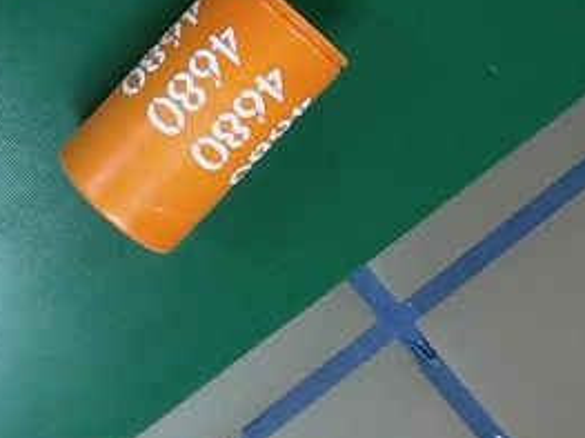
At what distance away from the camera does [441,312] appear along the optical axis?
0.44 m

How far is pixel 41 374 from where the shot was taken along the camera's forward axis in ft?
1.12

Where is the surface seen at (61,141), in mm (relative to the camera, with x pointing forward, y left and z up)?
(323, 73, 24)

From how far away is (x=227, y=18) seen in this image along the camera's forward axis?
287mm

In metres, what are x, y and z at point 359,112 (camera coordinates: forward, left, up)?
(0.332, -0.021, 0.034)

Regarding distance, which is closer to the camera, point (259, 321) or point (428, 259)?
point (259, 321)

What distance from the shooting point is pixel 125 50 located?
0.32 meters

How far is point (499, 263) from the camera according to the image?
433mm

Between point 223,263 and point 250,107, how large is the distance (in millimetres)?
68

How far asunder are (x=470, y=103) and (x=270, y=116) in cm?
7.5

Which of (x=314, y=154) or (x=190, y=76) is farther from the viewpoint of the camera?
(x=314, y=154)

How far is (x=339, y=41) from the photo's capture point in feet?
1.07

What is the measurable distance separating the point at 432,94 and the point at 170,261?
10.0 cm

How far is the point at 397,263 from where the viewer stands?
428 millimetres

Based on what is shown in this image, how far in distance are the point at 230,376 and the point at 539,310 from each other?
0.422 ft

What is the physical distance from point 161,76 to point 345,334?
17.6 cm

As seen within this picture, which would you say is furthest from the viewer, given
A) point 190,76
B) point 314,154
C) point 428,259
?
point 428,259

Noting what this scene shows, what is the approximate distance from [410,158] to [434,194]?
0.01 metres

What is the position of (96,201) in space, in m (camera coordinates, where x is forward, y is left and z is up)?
(0.296, 0.056, 0.005)

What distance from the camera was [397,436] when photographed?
44.9cm

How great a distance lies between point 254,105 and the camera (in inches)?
11.44

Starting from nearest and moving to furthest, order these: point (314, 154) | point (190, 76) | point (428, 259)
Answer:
point (190, 76) < point (314, 154) < point (428, 259)

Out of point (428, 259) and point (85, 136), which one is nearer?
point (85, 136)
